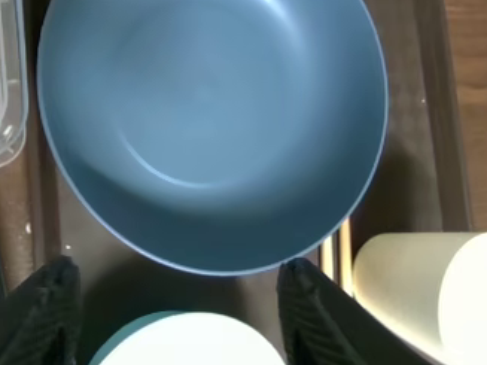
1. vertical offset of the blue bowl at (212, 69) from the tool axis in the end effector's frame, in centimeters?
Move the gripper 3.9 centimeters down.
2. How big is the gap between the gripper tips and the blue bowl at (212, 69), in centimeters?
I'd put it at 22.2 centimeters.
